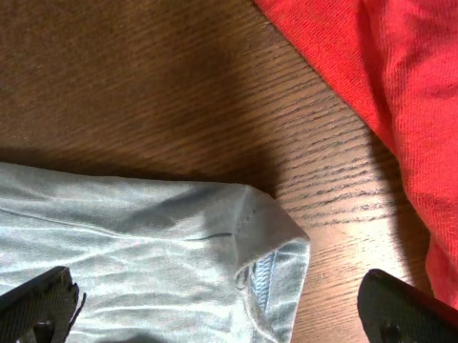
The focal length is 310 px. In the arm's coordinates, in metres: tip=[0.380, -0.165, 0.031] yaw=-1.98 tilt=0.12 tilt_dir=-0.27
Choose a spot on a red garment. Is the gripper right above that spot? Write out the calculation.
Red garment: pixel (420, 60)
Where the gripper would land: (218, 224)
Gap right in the picture ~ 0.062 m
Gap up in the picture ~ 0.066 m
Picture right, in the arm's axes = (cos(yaw), sin(yaw)) = (cos(-1.98), sin(-1.98)) = (-0.398, -0.917)
Picture up, in the arm's axes = (-sin(yaw), cos(yaw)) = (0.917, -0.398)
Move = gap right * picture right + gap up * picture up = 0.062 * (-0.398, -0.917) + 0.066 * (0.917, -0.398) = (0.036, -0.083) m
Goal = tip + move = (0.380, -0.165) + (0.036, -0.083) = (0.416, -0.248) m
Distance to move = sqrt(0.036**2 + (-0.083)**2) = 0.090 m
Lined up (within 0.02 m)? 0.090 >= 0.02, so no
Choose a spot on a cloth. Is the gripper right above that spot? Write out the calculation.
Cloth: pixel (182, 252)
Where the gripper would land: (218, 224)
Gap right in the picture ~ -0.016 m
Gap up in the picture ~ -0.013 m
Picture right, in the arm's axes = (cos(yaw), sin(yaw)) = (cos(-1.98), sin(-1.98)) = (-0.398, -0.917)
Picture up, in the arm's axes = (-sin(yaw), cos(yaw)) = (0.917, -0.398)
Move = gap right * picture right + gap up * picture up = -0.016 * (-0.398, -0.917) + (-0.013) * (0.917, -0.398) = (-0.006, 0.020) m
Goal = tip + move = (0.380, -0.165) + (-0.006, 0.020) = (0.374, -0.145) m
Distance to move = sqrt((-0.006)**2 + 0.020**2) = 0.021 m
Lined up (within 0.02 m)? 0.021 >= 0.02, so no
